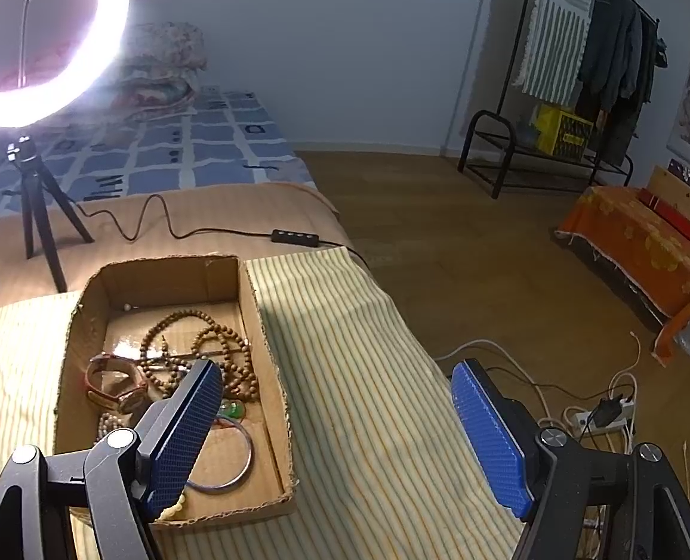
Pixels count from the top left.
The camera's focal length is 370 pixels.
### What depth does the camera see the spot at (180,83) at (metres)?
About 0.951 m from the camera.

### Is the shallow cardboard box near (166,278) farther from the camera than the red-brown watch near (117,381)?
yes

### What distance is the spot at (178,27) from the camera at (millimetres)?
It's about 854 mm away.

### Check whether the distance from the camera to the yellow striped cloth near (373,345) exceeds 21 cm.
yes

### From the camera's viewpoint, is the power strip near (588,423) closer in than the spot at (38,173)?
no

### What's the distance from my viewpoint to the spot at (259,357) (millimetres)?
316 mm.

